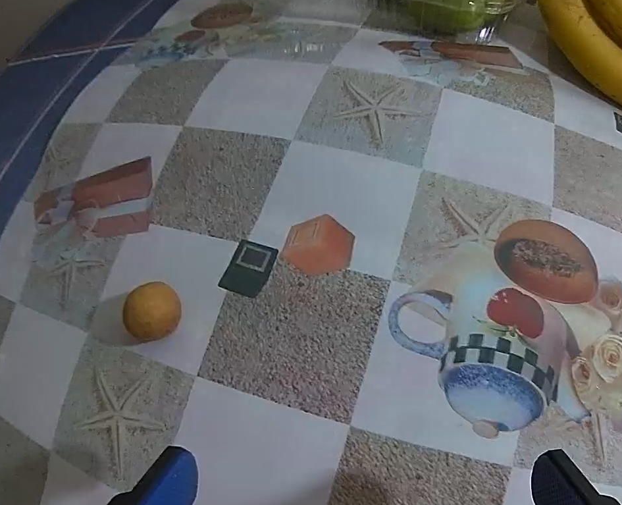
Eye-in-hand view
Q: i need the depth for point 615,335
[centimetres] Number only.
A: 14.3
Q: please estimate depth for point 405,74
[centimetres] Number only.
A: 22.3
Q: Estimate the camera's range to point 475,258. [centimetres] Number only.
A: 16.8
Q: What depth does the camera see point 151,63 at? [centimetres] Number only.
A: 26.3
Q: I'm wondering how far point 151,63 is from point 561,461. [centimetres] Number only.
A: 32.6
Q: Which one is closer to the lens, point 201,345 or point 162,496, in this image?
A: point 162,496
